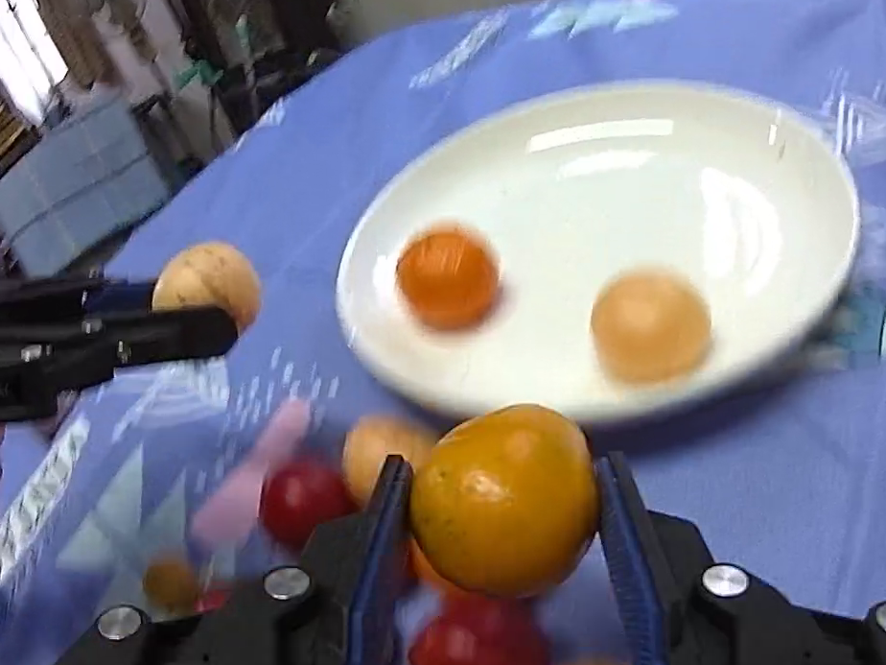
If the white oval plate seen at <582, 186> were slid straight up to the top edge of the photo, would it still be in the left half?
no
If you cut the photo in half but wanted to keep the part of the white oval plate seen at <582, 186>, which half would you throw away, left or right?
left
